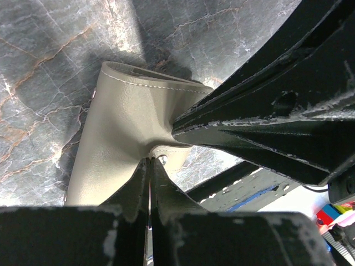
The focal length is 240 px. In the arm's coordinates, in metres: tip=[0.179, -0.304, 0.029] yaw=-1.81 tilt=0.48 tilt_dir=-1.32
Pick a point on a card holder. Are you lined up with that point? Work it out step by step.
Card holder: at (128, 119)
Going straight down, the gripper lands at: (136, 141)
Offset right in the image ≈ -0.010 m
Offset up in the image ≈ 0.034 m
Image right, in the arm's axes = (cos(yaw), sin(yaw)) = (cos(-1.81), sin(-1.81)) = (-0.237, -0.972)
Image up, in the arm's axes = (-sin(yaw), cos(yaw)) = (0.972, -0.237)
Move = offset right × image right + offset up × image up = -0.010 × (-0.237, -0.972) + 0.034 × (0.972, -0.237) = (0.035, 0.002) m
Goal = tip + move = (0.179, -0.304) + (0.035, 0.002) = (0.214, -0.302) m
Length of the move = √(0.035² + 0.002²) = 0.035 m
Lined up (within 0.02 m)? 0.035 ≥ 0.02, so no
